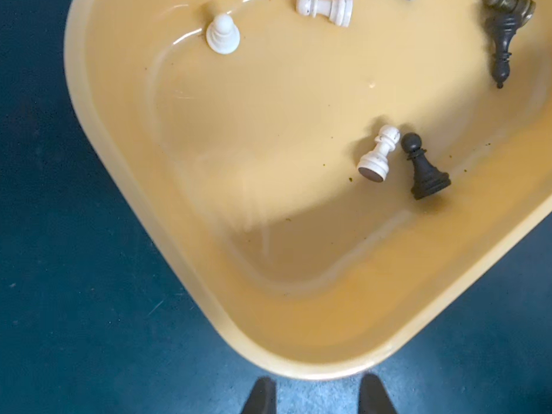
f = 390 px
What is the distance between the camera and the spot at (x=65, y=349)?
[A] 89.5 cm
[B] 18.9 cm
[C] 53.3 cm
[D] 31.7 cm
B

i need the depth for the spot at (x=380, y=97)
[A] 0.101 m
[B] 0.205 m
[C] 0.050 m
B

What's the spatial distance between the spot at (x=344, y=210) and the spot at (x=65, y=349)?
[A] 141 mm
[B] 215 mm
A

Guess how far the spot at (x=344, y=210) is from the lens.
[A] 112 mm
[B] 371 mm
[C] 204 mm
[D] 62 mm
C

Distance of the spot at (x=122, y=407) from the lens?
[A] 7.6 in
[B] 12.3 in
A

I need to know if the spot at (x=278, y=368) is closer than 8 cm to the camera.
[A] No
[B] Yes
A

